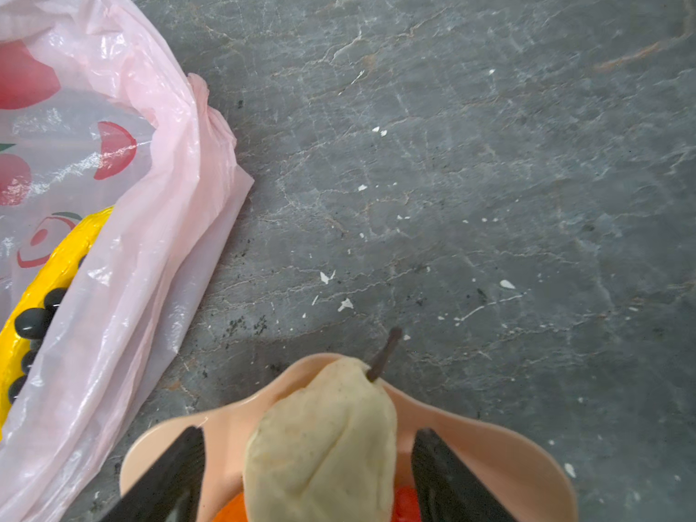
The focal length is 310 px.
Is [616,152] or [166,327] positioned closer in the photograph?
[166,327]

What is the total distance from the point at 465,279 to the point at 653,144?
174 mm

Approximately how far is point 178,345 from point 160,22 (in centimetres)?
33.6

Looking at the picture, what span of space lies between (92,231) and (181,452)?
0.198m

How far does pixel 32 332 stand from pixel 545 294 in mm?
328

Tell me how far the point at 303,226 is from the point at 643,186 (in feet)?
0.814

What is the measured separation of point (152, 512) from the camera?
5.9 centimetres

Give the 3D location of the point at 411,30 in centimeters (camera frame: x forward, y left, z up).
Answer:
(30.3, -5.7, 20.3)

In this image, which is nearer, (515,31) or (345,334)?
(345,334)

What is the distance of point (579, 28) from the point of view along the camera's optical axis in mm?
298

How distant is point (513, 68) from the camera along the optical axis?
287 mm

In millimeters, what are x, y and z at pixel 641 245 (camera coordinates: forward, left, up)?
(238, -197, 10)

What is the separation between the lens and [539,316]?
8.77 inches

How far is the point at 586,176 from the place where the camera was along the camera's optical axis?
254 millimetres

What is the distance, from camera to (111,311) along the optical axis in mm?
146

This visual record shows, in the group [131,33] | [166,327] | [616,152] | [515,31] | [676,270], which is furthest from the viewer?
[515,31]

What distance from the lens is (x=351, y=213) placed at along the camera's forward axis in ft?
0.809

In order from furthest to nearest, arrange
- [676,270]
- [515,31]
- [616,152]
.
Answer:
[515,31] → [616,152] → [676,270]

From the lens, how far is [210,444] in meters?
0.140

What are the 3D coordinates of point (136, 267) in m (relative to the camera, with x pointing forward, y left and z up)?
(0.153, 0.114, -0.004)

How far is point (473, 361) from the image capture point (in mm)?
214

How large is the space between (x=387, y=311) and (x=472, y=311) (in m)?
0.057

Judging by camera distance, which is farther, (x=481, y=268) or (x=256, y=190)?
(x=256, y=190)
